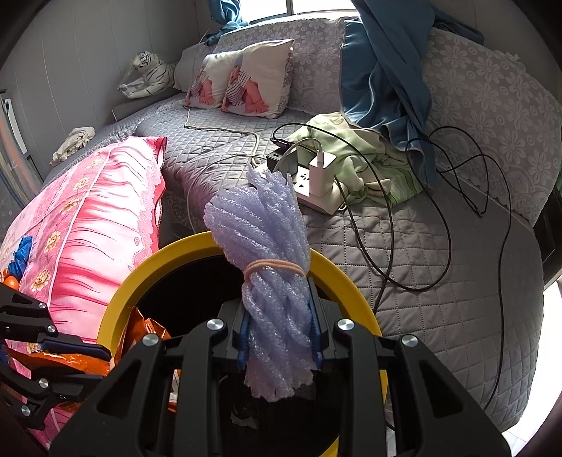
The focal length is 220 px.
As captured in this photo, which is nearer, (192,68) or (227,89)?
(227,89)

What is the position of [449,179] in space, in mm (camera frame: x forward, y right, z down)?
(450, 463, -136)

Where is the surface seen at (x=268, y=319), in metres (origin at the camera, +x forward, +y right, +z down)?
(0.084, -0.005, 0.037)

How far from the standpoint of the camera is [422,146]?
0.376 m

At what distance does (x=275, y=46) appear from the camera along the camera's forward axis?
64.4 cm

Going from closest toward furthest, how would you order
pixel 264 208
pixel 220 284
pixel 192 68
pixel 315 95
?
pixel 264 208 < pixel 220 284 < pixel 315 95 < pixel 192 68

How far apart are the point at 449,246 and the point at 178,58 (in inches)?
101.15

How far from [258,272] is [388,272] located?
0.822 ft

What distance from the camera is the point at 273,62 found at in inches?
26.77

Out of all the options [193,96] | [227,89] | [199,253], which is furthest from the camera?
[193,96]

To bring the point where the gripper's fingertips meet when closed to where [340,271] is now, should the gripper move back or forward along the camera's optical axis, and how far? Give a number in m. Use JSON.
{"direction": "forward", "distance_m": 0.049}

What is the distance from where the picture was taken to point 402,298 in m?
0.251

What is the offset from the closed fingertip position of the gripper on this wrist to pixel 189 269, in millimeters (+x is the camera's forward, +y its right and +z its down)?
(94, -103, 9)

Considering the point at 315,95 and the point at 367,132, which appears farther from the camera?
the point at 315,95

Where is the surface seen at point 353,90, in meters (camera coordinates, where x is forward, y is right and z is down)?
(0.529, 0.219, -0.415)

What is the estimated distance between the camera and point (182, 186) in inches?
22.11

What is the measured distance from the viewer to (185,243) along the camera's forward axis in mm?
215

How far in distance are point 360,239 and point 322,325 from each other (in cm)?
27.1

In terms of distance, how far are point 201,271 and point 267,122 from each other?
0.684 m

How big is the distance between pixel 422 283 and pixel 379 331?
7.06 inches

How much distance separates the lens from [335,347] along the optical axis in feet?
0.230

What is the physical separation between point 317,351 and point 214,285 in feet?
0.642

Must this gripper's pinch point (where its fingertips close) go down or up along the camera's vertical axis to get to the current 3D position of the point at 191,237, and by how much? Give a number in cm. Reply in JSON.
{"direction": "up", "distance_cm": 2.7}

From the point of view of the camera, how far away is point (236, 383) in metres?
0.254

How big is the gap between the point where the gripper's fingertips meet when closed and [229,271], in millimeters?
122

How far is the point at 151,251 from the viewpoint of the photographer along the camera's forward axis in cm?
33.5

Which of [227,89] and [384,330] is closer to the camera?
[384,330]
